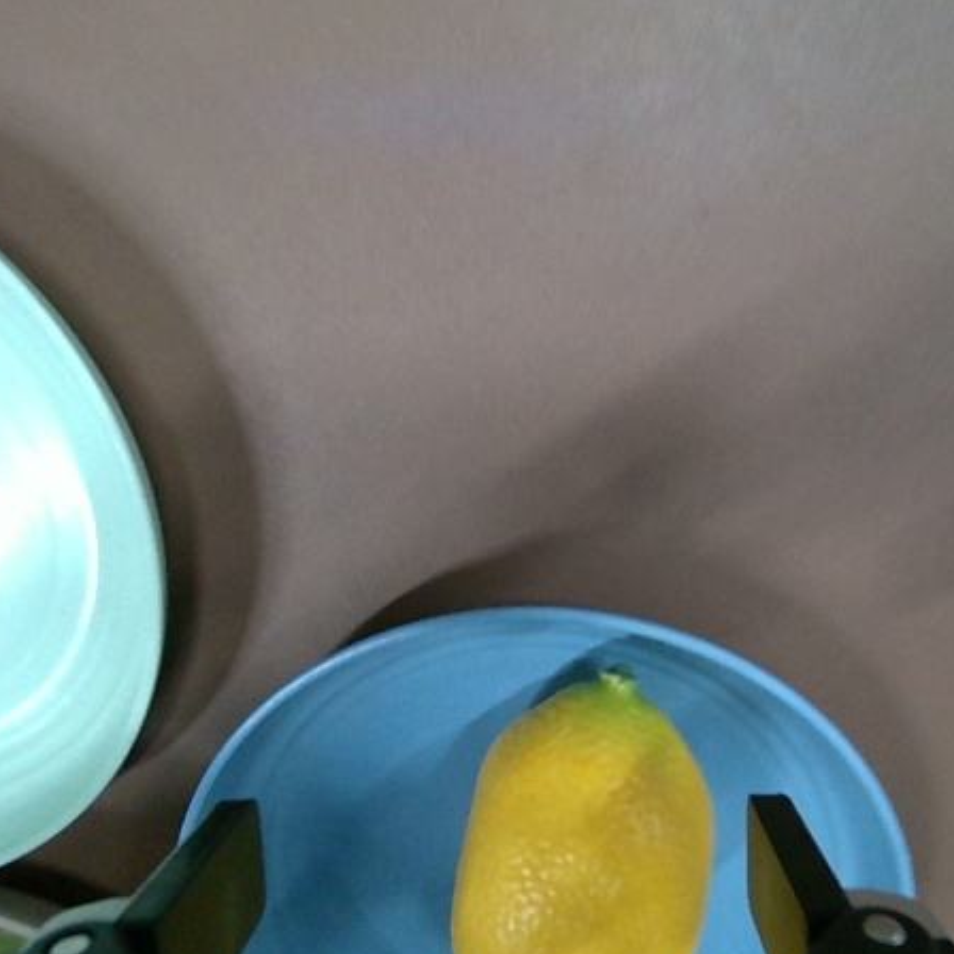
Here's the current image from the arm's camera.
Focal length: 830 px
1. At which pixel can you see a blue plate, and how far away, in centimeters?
(354, 771), 23.2 centimetres
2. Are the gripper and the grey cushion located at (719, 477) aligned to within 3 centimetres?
Not in this picture.
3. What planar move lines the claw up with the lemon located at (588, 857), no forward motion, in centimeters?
1.7 centimetres right, 1.8 centimetres down.
